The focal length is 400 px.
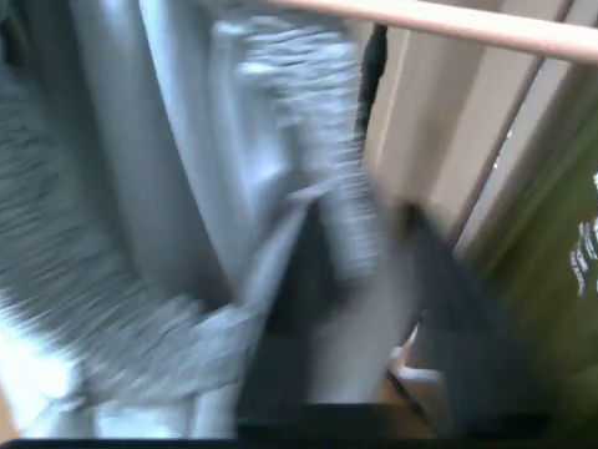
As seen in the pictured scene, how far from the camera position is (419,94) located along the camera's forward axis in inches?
28.55

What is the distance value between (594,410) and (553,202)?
312mm

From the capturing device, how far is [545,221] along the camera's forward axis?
0.544 m

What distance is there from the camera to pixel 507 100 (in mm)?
588

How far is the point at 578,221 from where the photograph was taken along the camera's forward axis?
455 millimetres

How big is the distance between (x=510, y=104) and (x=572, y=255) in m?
0.260

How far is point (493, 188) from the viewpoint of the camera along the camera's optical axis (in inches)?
26.90

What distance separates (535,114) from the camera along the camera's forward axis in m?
0.564

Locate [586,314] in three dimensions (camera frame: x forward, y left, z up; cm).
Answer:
(37.6, -28.6, -9.0)

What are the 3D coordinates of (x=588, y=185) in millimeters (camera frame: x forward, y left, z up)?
(452, -346, 47)

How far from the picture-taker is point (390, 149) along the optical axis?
85.3cm

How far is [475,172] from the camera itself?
704 mm

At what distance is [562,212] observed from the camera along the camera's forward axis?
1.642ft

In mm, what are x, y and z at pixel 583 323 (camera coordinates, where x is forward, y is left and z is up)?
(376, -283, -99)
